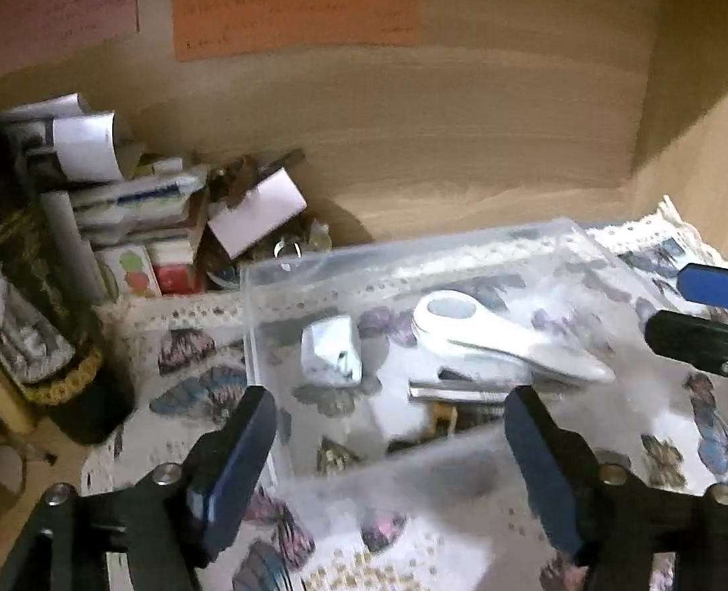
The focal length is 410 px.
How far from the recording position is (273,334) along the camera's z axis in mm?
303

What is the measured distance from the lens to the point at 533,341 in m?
0.260

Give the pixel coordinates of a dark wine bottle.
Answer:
(1,257)

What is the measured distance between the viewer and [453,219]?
1.416 ft

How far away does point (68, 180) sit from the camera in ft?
0.689

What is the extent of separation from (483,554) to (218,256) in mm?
270

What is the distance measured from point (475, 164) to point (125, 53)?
13.84 inches

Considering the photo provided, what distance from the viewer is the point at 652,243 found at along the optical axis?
1.292ft

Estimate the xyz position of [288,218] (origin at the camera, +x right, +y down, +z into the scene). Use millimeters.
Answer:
(-58, -59, 307)

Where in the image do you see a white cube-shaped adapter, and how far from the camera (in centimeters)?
(332, 354), 25.0 centimeters

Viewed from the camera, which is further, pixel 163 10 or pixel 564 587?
pixel 163 10

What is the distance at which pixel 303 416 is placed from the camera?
24.9cm

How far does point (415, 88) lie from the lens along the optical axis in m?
0.337

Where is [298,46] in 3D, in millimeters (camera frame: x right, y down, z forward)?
(-57, -205, 291)

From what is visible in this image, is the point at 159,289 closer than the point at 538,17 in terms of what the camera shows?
Yes

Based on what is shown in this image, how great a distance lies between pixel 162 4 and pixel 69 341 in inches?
10.29

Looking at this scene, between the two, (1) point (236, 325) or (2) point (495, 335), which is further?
(1) point (236, 325)

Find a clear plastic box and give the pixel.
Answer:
(285, 274)

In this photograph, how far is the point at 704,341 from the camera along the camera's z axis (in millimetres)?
108

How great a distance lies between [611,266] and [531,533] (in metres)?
0.195
